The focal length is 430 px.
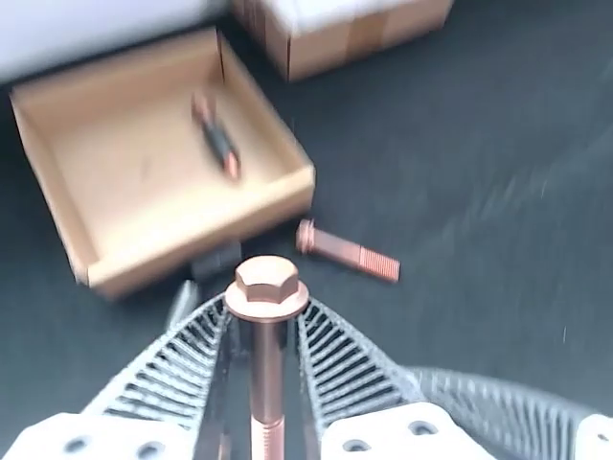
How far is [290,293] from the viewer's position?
0.391ft

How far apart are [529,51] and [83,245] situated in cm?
44.3

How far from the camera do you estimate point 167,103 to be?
1.160 ft

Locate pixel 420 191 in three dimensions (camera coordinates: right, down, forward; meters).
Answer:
(0.098, -0.026, 0.347)

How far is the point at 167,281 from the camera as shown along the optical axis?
11.42 inches

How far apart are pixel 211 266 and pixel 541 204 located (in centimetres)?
26.8

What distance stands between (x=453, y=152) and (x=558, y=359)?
17.5cm

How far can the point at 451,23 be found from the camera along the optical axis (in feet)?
1.454

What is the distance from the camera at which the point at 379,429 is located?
7.4 cm

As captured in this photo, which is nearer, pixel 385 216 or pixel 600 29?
pixel 385 216

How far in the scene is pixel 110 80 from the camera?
322 millimetres

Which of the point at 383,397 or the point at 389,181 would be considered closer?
the point at 383,397

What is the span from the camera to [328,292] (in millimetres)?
300

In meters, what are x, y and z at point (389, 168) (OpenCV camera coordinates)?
(0.074, -0.045, 0.354)

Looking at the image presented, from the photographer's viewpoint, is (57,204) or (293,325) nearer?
(293,325)

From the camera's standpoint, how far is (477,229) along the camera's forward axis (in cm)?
33.8

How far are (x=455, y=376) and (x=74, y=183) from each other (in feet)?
0.957
